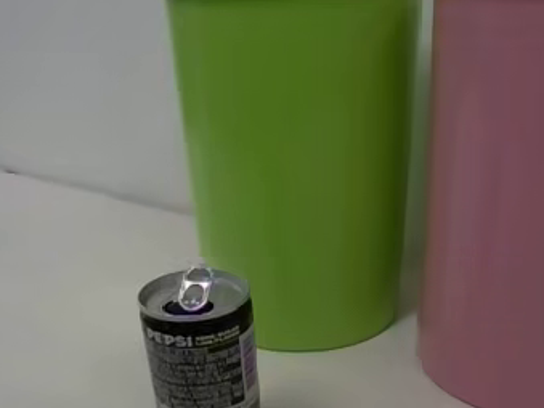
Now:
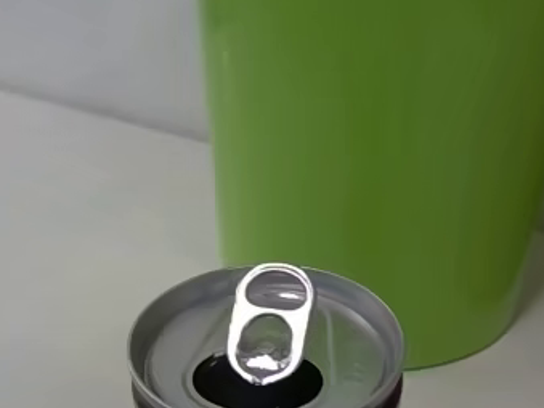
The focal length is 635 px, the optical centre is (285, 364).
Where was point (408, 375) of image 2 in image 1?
[313, 353]
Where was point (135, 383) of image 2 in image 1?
[141, 309]
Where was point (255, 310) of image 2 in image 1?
[190, 283]
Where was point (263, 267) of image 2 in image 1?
[195, 266]
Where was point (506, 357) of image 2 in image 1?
[380, 344]
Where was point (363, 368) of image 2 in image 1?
[229, 301]
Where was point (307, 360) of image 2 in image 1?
[209, 301]
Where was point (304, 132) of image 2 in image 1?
[241, 211]
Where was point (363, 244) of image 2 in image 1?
[279, 273]
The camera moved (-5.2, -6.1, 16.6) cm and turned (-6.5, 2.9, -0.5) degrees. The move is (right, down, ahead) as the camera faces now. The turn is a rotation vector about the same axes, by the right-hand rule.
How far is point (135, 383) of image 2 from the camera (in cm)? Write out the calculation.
Same point in image 1: (141, 309)
Lens distortion: small
Without the rotation = (141, 309) rotated by (6.5, -2.9, 0.5) degrees = (105, 233)
Disparity in y = 233 - 383 = -150 px
Pixels from centre = 233 - 364 = -131 px
Depth = (focal length · move down - pixels from centre · move ahead) / disparity = (635 · (-6.1) - (-131) · 16.6) / (-150) = (-3873.5 - (-2174.6)) / (-150) = -1698.9 / (-150) = 11.3 cm
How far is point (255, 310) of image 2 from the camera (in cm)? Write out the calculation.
Same point in image 1: (190, 283)
Lens distortion: small
Without the rotation = (190, 283) rotated by (6.5, -2.9, 0.5) degrees = (155, 206)
Disparity in y = 206 - 310 = -104 px
Pixels from centre = 206 - 364 = -158 px
Depth = (focal length · move down - pixels from centre · move ahead) / disparity = (635 · (-6.1) - (-158) · 16.6) / (-104) = (-3873.5 - (-2622.8)) / (-104) = -1250.7 / (-104) = 12.0 cm
